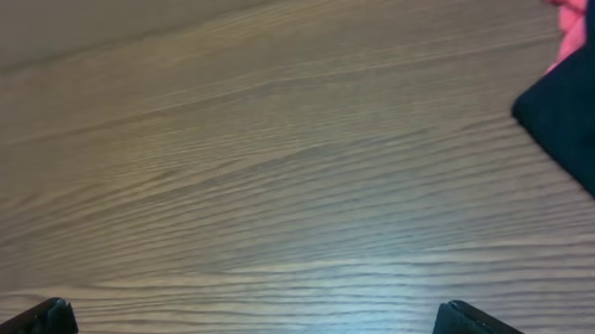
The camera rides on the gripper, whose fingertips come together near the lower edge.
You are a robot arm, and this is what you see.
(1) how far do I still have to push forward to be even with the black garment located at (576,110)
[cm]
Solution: Approximately 25.0cm.
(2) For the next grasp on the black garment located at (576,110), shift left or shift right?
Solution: Going by the photo, right.
